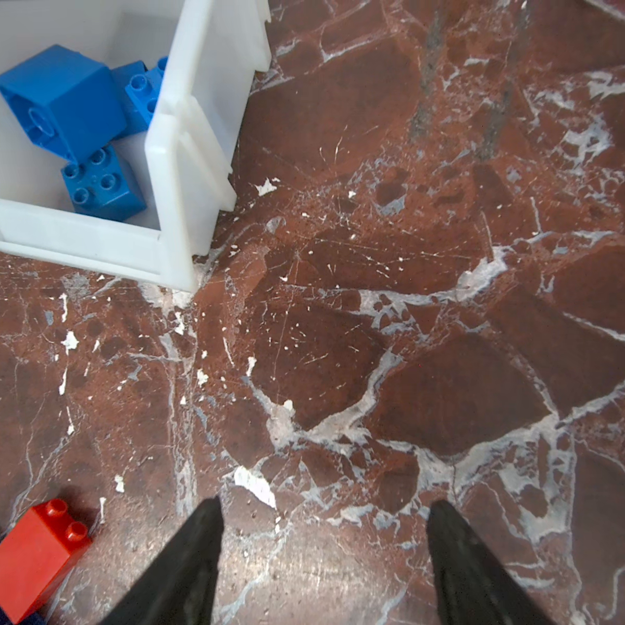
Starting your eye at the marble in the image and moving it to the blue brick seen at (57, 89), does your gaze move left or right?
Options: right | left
left
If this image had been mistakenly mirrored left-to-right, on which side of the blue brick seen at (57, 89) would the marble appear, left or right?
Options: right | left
left
